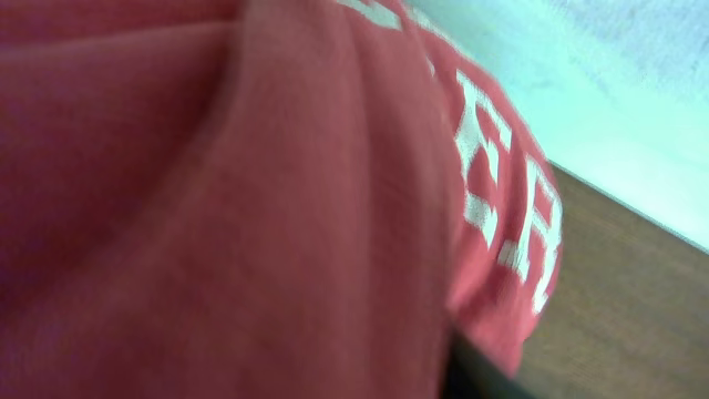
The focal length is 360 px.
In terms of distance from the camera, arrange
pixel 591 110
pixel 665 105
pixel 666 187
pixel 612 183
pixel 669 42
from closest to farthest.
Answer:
1. pixel 669 42
2. pixel 665 105
3. pixel 591 110
4. pixel 666 187
5. pixel 612 183

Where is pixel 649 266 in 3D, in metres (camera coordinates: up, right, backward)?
(-0.055, 0.245, -0.296)

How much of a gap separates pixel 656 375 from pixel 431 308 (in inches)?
13.30

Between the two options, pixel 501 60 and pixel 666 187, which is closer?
pixel 501 60

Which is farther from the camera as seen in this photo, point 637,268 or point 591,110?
point 637,268

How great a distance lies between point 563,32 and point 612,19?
22 mm

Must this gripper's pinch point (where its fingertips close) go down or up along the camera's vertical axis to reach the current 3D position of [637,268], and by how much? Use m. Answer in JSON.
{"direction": "down", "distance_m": 0.023}

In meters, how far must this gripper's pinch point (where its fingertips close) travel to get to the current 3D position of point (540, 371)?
0.239

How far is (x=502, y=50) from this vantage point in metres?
0.214

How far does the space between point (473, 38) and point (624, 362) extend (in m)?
0.273

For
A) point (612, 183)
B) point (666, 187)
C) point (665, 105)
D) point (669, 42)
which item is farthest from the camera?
point (612, 183)

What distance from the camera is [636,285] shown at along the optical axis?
11.49 inches

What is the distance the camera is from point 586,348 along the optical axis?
276mm

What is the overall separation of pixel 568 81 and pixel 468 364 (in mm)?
207

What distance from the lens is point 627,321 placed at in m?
0.286

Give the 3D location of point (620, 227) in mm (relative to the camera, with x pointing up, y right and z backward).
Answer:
(-23, 221, -297)

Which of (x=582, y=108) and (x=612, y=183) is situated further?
(x=612, y=183)

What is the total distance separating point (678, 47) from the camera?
0.537 ft

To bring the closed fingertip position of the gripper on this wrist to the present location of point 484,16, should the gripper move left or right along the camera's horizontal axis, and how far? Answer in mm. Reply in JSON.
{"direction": "right", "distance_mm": 72}

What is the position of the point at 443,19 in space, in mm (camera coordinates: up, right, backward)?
(107, 52, -212)

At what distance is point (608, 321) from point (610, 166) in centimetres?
12.3

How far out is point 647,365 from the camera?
0.929ft

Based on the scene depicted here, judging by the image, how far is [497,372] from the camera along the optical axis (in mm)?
62

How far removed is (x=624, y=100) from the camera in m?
0.205

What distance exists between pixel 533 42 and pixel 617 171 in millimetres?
137

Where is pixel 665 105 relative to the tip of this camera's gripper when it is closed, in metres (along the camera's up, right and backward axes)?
(0.086, 0.171, -0.101)

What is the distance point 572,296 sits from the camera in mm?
279
